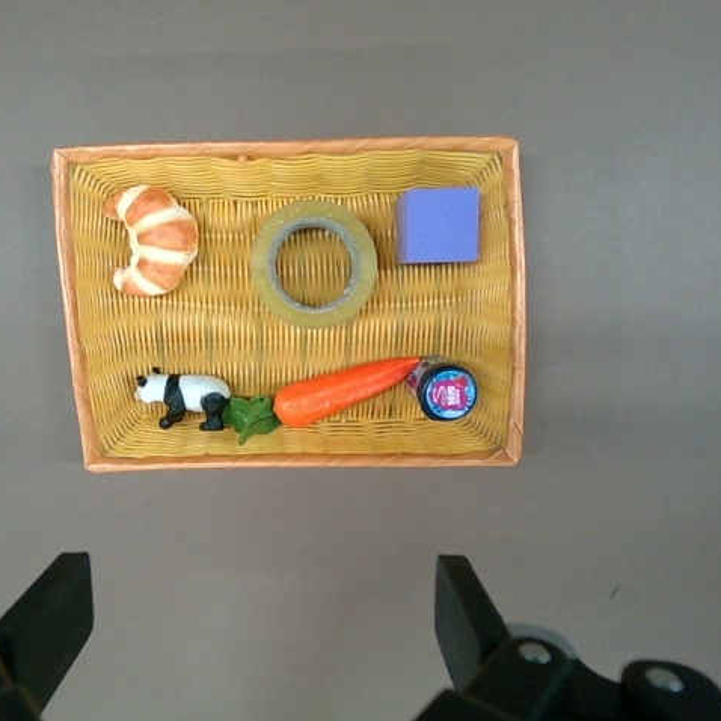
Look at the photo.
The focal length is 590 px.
Am I, at my fingertips, closer than 270 mm to the tray @ column 70, row 302?
=> nope
